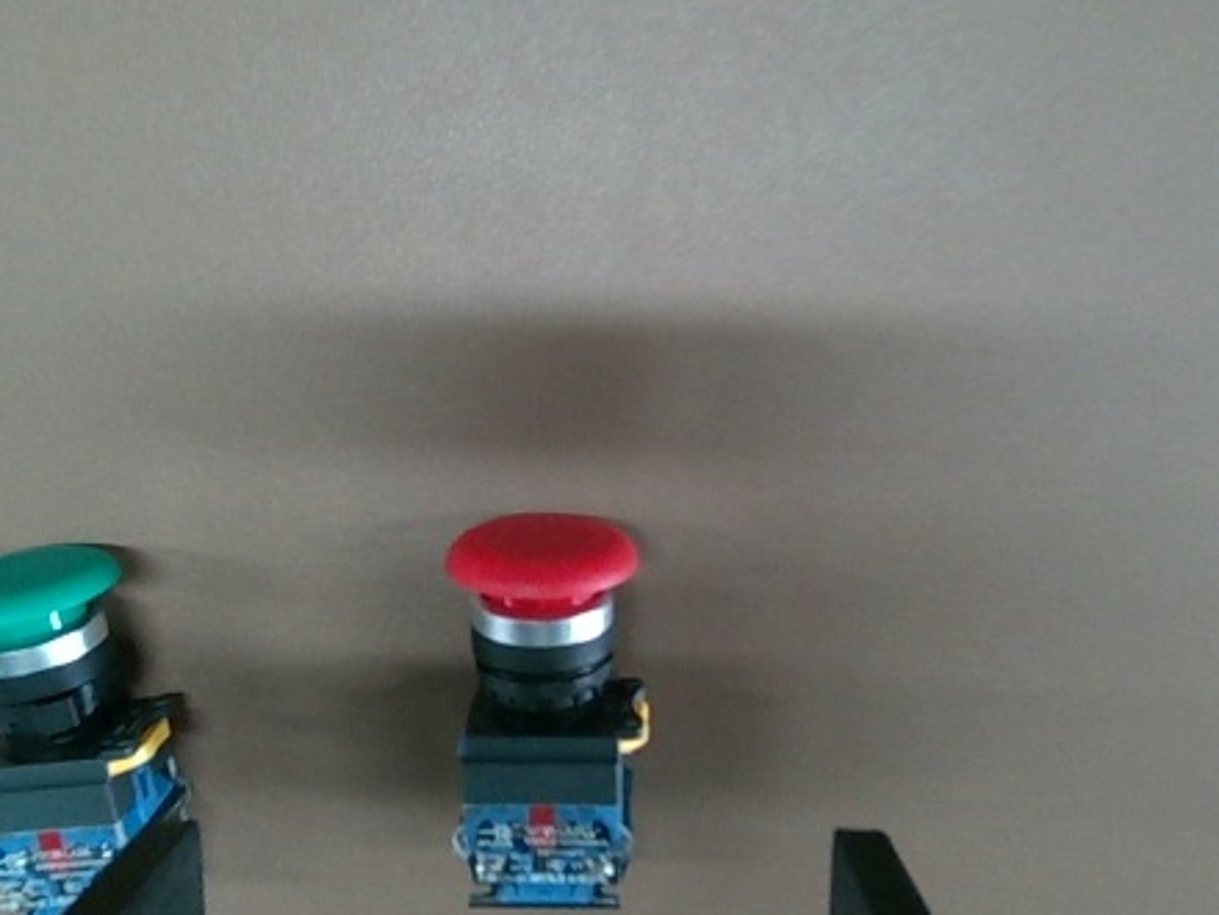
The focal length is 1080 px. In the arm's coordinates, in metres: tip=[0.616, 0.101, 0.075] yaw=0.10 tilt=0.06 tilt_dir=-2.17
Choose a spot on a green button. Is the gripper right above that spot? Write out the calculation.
Green button: pixel (15, 600)
Going straight down, the gripper lands at: (551, 715)
Error right in the picture ≈ -0.106 m
Error up in the picture ≈ 0.027 m
Picture right, in the arm's axes = (cos(yaw), sin(yaw)) = (cos(0.10), sin(0.10)) = (0.995, 0.100)
Picture up, in the arm's axes = (-sin(yaw), cos(yaw)) = (-0.100, 0.995)
Move = error right × picture right + error up × picture up = -0.106 × (0.995, 0.100) + 0.027 × (-0.100, 0.995) = (-0.108, 0.016) m
New position = tip + move = (0.616, 0.101) + (-0.108, 0.016) = (0.508, 0.117) m
Distance to move = √((-0.108)² + 0.016²) = 0.109 m
Lined up (within 0.02 m)? 0.109 ≥ 0.02, so no
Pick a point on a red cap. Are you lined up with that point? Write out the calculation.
Red cap: pixel (538, 564)
Going straight down, the gripper lands at: (551, 715)
Error right in the picture ≈ -0.002 m
Error up in the picture ≈ 0.032 m
Picture right, in the arm's axes = (cos(yaw), sin(yaw)) = (cos(0.10), sin(0.10)) = (0.995, 0.100)
Picture up, in the arm's axes = (-sin(yaw), cos(yaw)) = (-0.100, 0.995)
Move = error right × picture right + error up × picture up = -0.002 × (0.995, 0.100) + 0.032 × (-0.100, 0.995) = (-0.005, 0.032) m
New position = tip + move = (0.616, 0.101) + (-0.005, 0.032) = (0.611, 0.133) m
Distance to move = √((-0.005)² + 0.032²) = 0.032 m
Lined up (within 0.02 m)? 0.032 ≥ 0.02, so no
